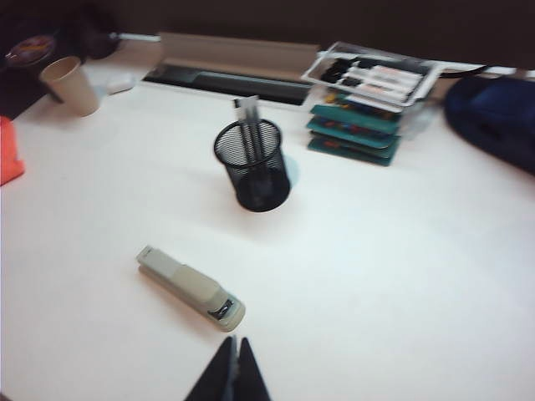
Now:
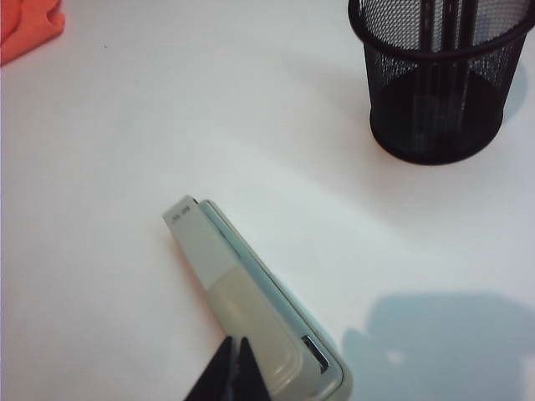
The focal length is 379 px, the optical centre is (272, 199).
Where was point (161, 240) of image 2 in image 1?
[132, 276]
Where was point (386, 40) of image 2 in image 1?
[233, 162]
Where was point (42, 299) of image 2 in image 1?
[56, 329]
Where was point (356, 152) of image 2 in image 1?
[232, 211]
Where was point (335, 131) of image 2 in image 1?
[221, 204]
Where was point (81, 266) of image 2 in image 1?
[80, 304]
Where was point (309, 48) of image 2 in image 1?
[200, 165]
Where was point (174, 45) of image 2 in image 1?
[116, 172]
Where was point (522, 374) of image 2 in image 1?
[310, 282]
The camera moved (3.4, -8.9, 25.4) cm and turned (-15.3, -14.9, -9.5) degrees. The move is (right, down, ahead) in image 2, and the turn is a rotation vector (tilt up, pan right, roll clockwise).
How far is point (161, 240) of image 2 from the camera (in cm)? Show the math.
Match in image 1: (132, 276)
Lens distortion: small
Without the rotation = (132, 276) rotated by (15.3, 14.9, 9.5) degrees = (236, 158)
Parallax in y = 158 − 240 = -82 px
Pixels from centre = 158 − 199 = -41 px
Depth = (focal length × move down − pixels from centre × move ahead) ÷ parallax = (379 × (-8.9) − (-41) × 25.4) ÷ (-82) = (-3373.1 − (-1041.4)) ÷ (-82) = -2331.7 ÷ (-82) = 28.4 cm
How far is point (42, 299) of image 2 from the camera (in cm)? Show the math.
Match in image 1: (56, 329)
Lens distortion: small
Without the rotation = (56, 329) rotated by (15.3, 14.9, 9.5) degrees = (170, 191)
Parallax in x = 170 − 42 = 128 px
Pixels from centre = 170 − 272 = -102 px
Depth = (focal length × move right − pixels from centre × move ahead) ÷ parallax = (379 × 3.4 − (-102) × 25.4) ÷ 128 = (1288.6 − (-2590.8)) ÷ 128 = 3879.4 ÷ 128 = 30.3 cm
